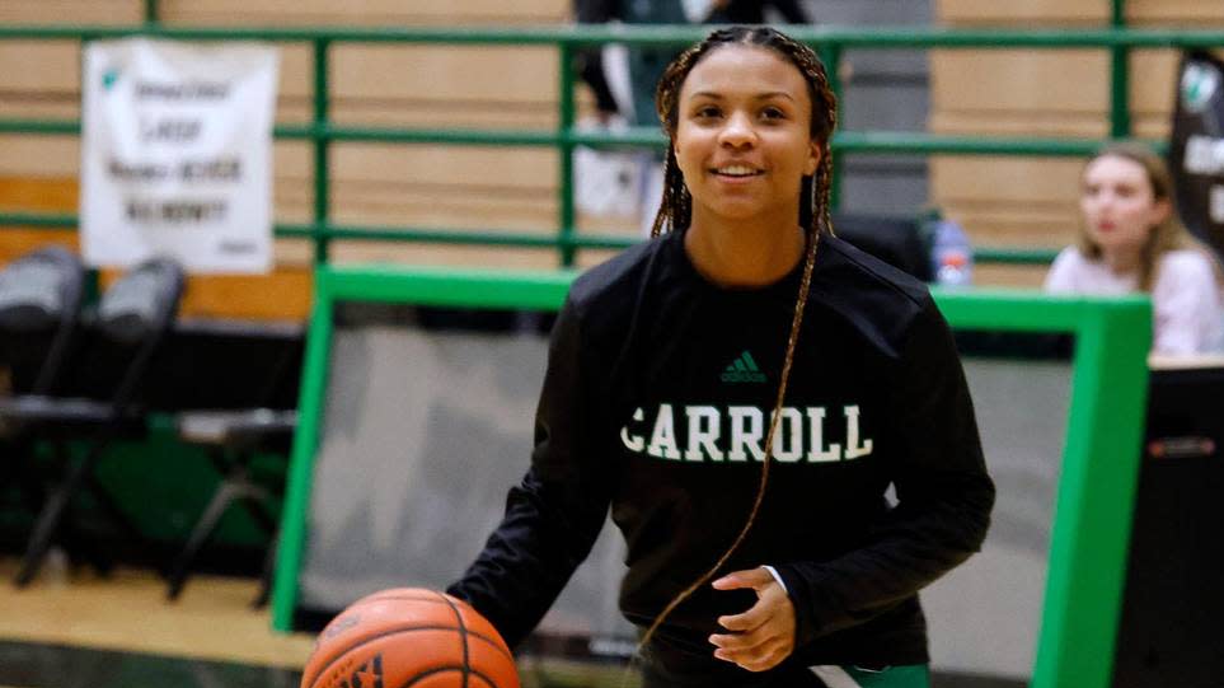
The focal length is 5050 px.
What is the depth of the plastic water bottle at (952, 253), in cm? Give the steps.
Edges: (952, 219), (952, 288)
Physical span: about 23.4 cm
Span in the image = 288 - 219 = 69 px
Distance from the camera = focal length * physical span / span in the image = 5050 * 23.4 / 69 = 1712.6 cm
